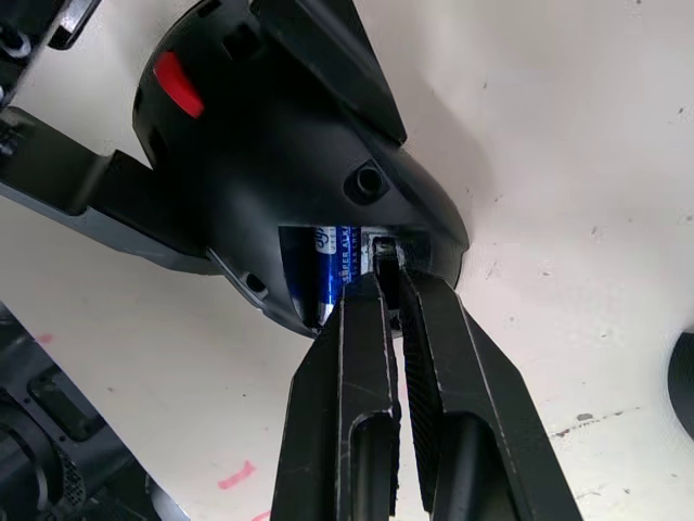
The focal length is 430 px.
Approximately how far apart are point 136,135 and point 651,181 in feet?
0.444

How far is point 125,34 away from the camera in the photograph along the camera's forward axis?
0.121 meters

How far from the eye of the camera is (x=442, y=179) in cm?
11.2

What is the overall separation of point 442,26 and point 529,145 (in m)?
0.036

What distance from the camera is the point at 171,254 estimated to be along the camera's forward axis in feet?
0.365

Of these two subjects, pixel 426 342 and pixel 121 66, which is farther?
pixel 121 66

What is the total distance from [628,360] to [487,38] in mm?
93

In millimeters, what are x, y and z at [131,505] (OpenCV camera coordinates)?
(-173, 200, 338)

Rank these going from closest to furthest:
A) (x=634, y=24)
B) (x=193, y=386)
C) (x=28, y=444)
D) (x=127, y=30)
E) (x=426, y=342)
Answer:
(x=426, y=342) < (x=634, y=24) < (x=127, y=30) < (x=193, y=386) < (x=28, y=444)

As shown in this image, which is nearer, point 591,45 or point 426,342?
point 426,342

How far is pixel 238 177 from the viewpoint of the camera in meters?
0.100

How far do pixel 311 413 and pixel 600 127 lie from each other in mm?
93

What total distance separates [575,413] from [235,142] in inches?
4.76

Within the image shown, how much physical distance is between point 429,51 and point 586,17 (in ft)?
0.115

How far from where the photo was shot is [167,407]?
0.531 ft

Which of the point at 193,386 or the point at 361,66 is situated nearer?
the point at 361,66

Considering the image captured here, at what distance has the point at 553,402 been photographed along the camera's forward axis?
12.3 cm

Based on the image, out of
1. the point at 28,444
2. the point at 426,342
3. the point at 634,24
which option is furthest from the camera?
the point at 28,444

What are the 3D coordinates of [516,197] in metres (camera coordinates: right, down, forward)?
(0.045, -0.016, 0.109)

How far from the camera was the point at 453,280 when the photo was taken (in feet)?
0.378

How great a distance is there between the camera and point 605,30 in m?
0.092

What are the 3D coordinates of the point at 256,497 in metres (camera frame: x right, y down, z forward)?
(-0.035, 0.094, 0.166)

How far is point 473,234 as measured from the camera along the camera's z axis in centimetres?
11.5
